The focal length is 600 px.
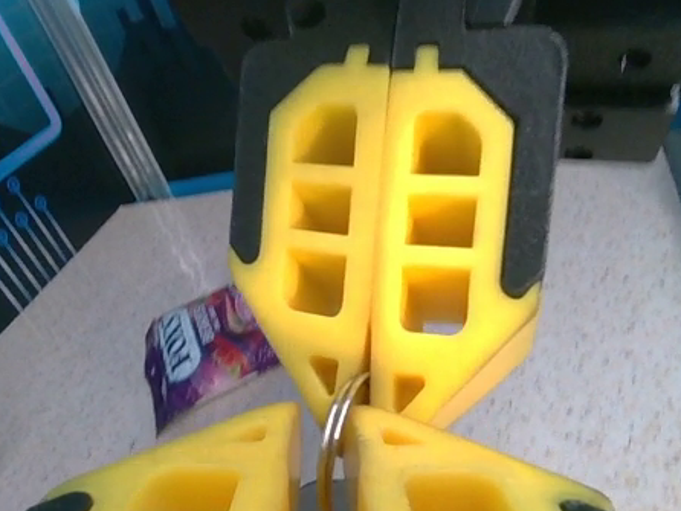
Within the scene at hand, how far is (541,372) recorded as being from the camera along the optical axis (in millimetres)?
408

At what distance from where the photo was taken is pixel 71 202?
78.1 centimetres

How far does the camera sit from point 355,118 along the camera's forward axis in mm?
97

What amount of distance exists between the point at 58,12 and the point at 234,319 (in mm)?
517

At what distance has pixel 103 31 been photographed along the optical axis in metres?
0.770

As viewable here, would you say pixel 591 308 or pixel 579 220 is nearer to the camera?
pixel 591 308

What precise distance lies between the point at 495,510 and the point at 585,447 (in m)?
0.325

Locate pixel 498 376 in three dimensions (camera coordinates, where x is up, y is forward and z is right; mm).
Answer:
(-19, 98, 25)

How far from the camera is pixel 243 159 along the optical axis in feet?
0.330

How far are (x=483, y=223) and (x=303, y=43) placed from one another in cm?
4.3

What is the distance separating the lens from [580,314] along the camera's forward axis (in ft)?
1.438

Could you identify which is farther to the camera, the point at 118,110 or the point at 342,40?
the point at 118,110

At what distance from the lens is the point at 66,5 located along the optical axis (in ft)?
2.428

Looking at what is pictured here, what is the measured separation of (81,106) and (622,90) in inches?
32.25

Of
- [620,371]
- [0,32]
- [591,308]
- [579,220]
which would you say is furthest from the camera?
[0,32]

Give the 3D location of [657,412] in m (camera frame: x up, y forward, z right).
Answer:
(-0.092, 0.360, 0.185)

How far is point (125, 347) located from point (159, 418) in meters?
0.127

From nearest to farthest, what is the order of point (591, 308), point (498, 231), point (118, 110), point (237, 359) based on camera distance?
point (498, 231) < point (591, 308) < point (237, 359) < point (118, 110)

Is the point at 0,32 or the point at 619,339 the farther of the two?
the point at 0,32

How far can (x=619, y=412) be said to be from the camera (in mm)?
368

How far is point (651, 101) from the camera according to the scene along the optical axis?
0.400 feet

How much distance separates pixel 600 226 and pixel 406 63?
0.464 meters

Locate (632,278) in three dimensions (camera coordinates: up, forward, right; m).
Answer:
(-0.016, 0.450, 0.216)
